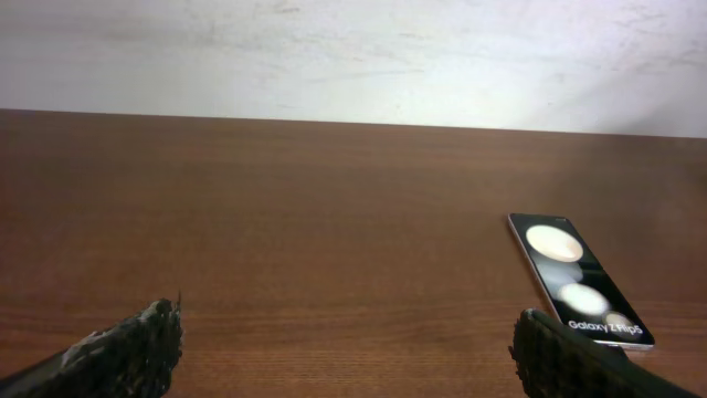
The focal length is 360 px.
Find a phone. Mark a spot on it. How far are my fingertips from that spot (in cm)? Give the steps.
Where the fingertips would meet: pixel (350, 326), depth ≈ 9.5 cm
Phone: pixel (592, 309), depth ≈ 31.2 cm
Ahead = object depth - fingertip depth = 31.2 - 9.5 = 21.7 cm
Right of the fingertips ≈ 21.1 cm
Down from the fingertips ≈ 6.2 cm
Total distance = sqrt(ahead^2 + right^2 + down^2) = sqrt(21.7^2 + 21.1^2 + 6.2^2) = 30.9 cm
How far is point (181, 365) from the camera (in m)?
0.25
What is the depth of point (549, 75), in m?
0.59
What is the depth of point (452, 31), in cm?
54.6
